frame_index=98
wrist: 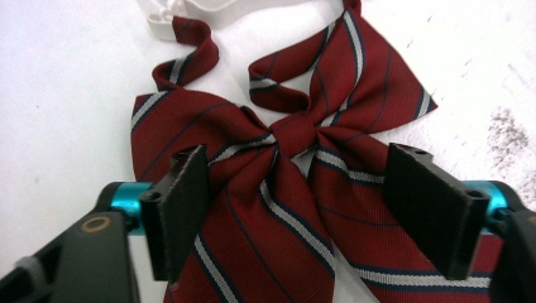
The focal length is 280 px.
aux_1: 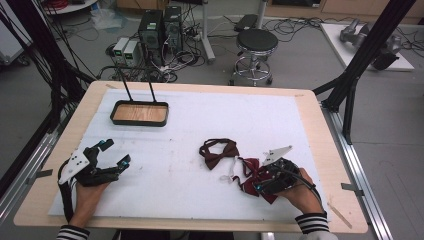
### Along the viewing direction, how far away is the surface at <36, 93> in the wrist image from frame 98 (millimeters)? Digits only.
128

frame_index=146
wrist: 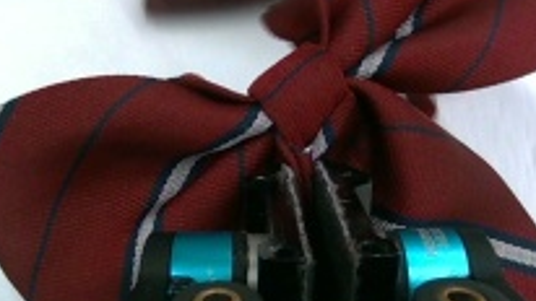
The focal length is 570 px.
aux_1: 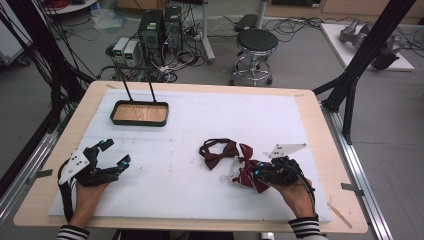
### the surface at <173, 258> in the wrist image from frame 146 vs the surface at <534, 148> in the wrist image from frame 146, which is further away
surface at <534, 148> in the wrist image from frame 146

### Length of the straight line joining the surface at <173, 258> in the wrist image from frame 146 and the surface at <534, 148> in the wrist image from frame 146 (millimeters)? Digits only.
134

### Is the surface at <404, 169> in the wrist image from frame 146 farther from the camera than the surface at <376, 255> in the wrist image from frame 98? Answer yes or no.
Yes

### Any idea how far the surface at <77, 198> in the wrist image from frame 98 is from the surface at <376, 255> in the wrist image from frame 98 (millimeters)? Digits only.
121

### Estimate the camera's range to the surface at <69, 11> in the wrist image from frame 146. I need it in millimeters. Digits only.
229

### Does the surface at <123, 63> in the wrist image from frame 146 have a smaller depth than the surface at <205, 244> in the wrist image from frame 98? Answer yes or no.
No

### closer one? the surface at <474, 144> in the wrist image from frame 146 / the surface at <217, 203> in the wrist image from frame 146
surface at <217, 203> in the wrist image from frame 146

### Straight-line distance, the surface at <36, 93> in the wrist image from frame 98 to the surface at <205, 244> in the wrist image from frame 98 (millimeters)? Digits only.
112

